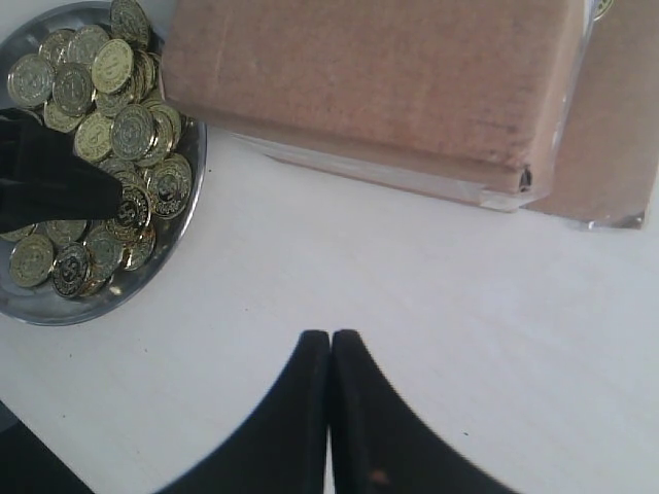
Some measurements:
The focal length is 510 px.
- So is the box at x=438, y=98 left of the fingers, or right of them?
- right
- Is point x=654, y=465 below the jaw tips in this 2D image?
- yes
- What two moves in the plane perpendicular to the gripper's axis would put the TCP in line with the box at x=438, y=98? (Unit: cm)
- right by 3.4 cm / up by 5.5 cm
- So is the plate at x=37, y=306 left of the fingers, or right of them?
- left
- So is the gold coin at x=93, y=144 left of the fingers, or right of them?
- left
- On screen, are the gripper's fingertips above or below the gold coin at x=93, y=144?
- below
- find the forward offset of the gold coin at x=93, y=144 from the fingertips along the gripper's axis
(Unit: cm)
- 21.8 cm
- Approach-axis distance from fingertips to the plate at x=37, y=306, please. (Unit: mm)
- 178 mm
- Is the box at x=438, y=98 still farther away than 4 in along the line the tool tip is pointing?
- no
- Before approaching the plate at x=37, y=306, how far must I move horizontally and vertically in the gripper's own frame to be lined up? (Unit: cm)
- left by 17.5 cm / down by 8.3 cm
